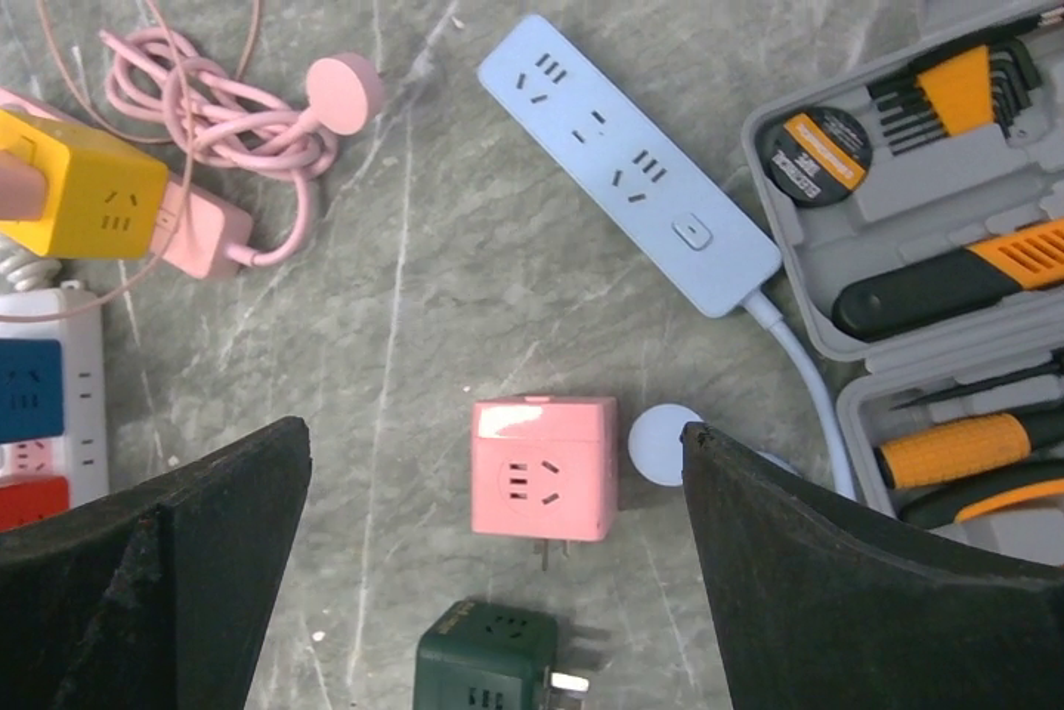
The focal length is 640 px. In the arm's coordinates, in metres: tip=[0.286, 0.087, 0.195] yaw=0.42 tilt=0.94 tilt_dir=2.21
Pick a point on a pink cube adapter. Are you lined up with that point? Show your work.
Pink cube adapter: at (543, 437)
Where the gripper would land, going straight down: (594, 406)
Error right in the picture: about -0.023 m
Error up in the picture: about -0.014 m
Picture right, in the arm's axes = (cos(yaw), sin(yaw)) = (cos(0.42), sin(0.42)) = (0.913, 0.408)
Picture up, in the arm's axes = (-sin(yaw), cos(yaw)) = (-0.408, 0.913)
Move = error right * picture right + error up * picture up = -0.023 * (0.913, 0.408) + (-0.014) * (-0.408, 0.913) = (-0.015, -0.022) m
New position = tip + move = (0.286, 0.087) + (-0.015, -0.022) = (0.271, 0.065) m
Length of the move = sqrt((-0.015)^2 + (-0.022)^2) = 0.027 m
Lined up (within 0.02 m)? 0.027 >= 0.02, so no
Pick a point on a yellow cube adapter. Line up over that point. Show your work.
Yellow cube adapter: at (102, 176)
Where the gripper would land, going straight down: (594, 406)
Error right in the picture: about -0.253 m
Error up in the picture: about 0.117 m
Picture right, in the arm's axes = (cos(yaw), sin(yaw)) = (cos(0.42), sin(0.42)) = (0.913, 0.408)
Picture up, in the arm's axes = (-sin(yaw), cos(yaw)) = (-0.408, 0.913)
Move = error right * picture right + error up * picture up = -0.253 * (0.913, 0.408) + 0.117 * (-0.408, 0.913) = (-0.279, 0.004) m
New position = tip + move = (0.286, 0.087) + (-0.279, 0.004) = (0.007, 0.091) m
Length of the move = sqrt((-0.279)^2 + 0.004^2) = 0.279 m
Already lined up (within 0.02 m)? 0.279 >= 0.02, so no
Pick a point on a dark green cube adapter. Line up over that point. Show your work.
Dark green cube adapter: at (485, 661)
Where the gripper would land, going straight down: (594, 406)
Error right in the picture: about -0.050 m
Error up in the picture: about -0.115 m
Picture right, in the arm's axes = (cos(yaw), sin(yaw)) = (cos(0.42), sin(0.42)) = (0.913, 0.408)
Picture up, in the arm's axes = (-sin(yaw), cos(yaw)) = (-0.408, 0.913)
Move = error right * picture right + error up * picture up = -0.050 * (0.913, 0.408) + (-0.115) * (-0.408, 0.913) = (0.001, -0.125) m
New position = tip + move = (0.286, 0.087) + (0.001, -0.125) = (0.287, -0.038) m
Length of the move = sqrt(0.001^2 + (-0.125)^2) = 0.125 m
Already lined up (within 0.02 m)? 0.125 >= 0.02, so no
